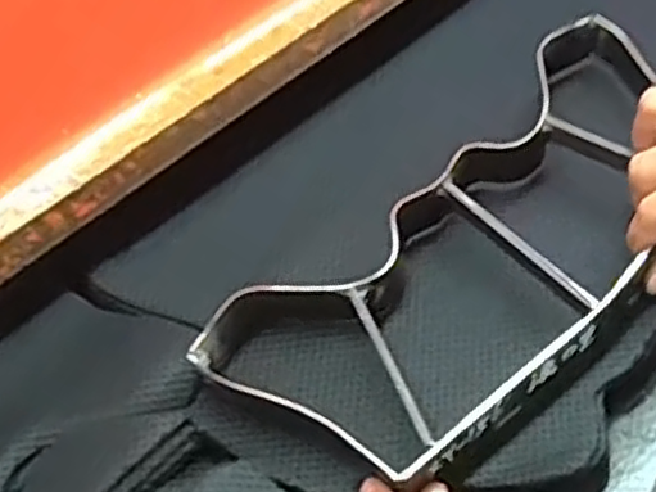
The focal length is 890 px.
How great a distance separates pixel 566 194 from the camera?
0.477 meters

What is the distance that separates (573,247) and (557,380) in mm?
90

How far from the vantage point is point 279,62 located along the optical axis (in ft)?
1.632

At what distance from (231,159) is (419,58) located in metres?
0.148

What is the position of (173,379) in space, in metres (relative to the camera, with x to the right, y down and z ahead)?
(-0.070, 0.063, 0.450)

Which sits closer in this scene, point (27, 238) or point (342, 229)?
point (27, 238)

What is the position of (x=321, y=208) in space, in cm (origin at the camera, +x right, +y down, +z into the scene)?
(-0.2, -2.2, 54.1)

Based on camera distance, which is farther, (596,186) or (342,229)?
(342,229)

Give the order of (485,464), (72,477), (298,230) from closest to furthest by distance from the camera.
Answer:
(485,464) < (72,477) < (298,230)

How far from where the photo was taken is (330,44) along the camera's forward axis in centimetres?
51.3

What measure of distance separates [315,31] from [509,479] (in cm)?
26.2

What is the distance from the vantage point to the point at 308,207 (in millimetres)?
538

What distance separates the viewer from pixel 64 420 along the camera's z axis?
1.496 ft

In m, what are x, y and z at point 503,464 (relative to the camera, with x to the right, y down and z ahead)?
(0.078, 0.097, 0.392)

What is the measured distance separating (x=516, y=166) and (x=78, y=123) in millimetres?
221

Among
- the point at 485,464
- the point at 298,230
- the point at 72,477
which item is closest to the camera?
the point at 485,464

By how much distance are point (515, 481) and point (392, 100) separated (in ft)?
0.893

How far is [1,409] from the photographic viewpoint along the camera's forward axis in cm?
47.3

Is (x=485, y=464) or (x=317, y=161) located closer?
(x=485, y=464)

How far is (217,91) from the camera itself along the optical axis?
483mm

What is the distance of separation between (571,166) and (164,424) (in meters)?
0.245

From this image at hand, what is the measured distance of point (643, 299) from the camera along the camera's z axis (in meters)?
0.414

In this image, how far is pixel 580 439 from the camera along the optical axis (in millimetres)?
387
